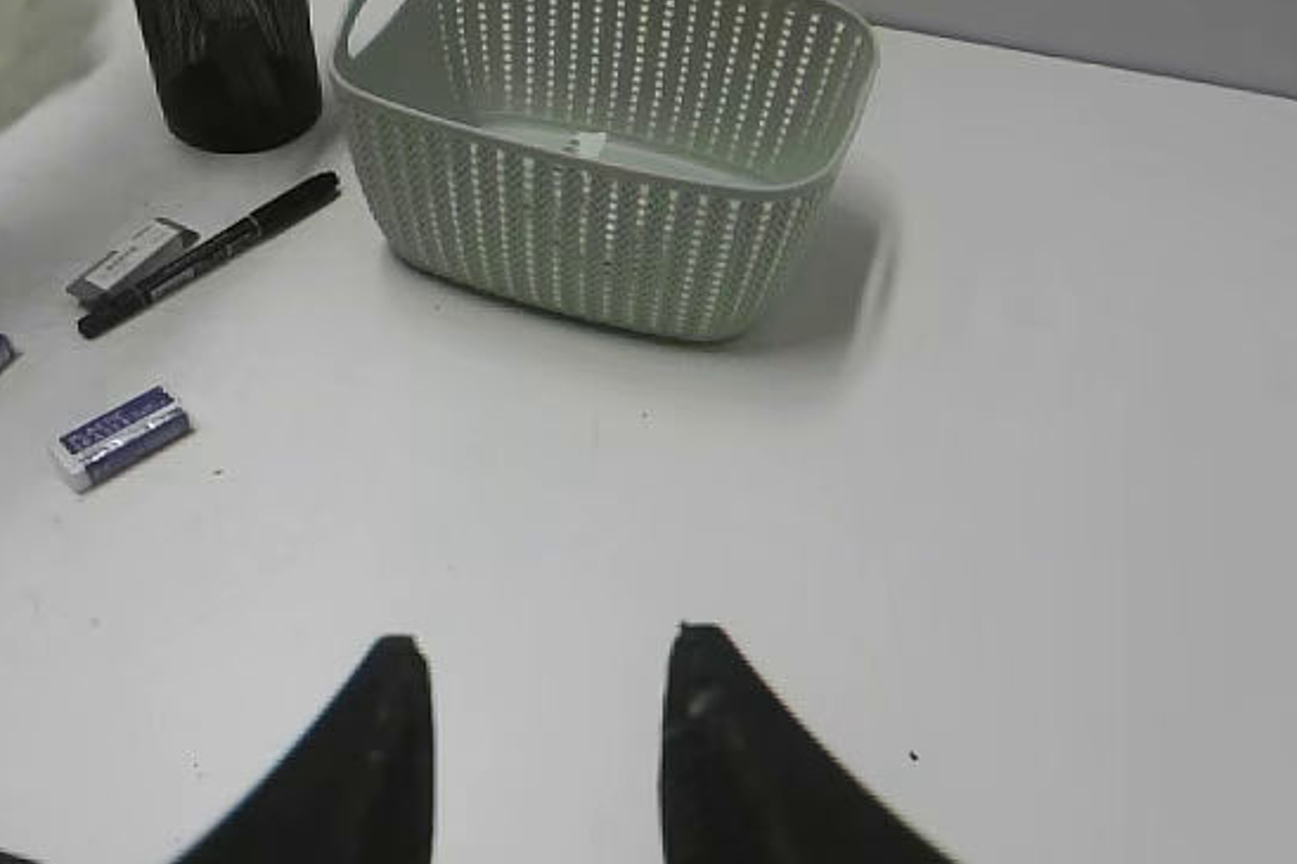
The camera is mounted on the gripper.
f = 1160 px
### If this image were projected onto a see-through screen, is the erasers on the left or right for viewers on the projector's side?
Left.

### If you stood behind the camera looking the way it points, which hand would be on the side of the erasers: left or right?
Left.

